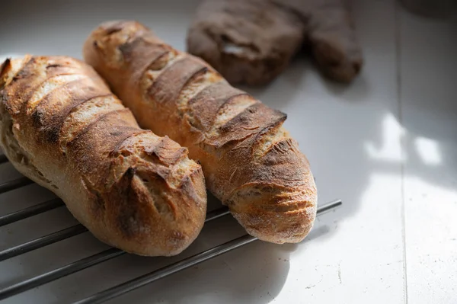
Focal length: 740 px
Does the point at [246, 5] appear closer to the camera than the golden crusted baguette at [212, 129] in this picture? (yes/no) no
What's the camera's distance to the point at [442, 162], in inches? 28.9 in from the camera.
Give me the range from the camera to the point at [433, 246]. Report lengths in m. About 0.658 m.
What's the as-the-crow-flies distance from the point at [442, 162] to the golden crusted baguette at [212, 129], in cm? That's roughly 24.7 cm.
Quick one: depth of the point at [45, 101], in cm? That's 62.9 cm.
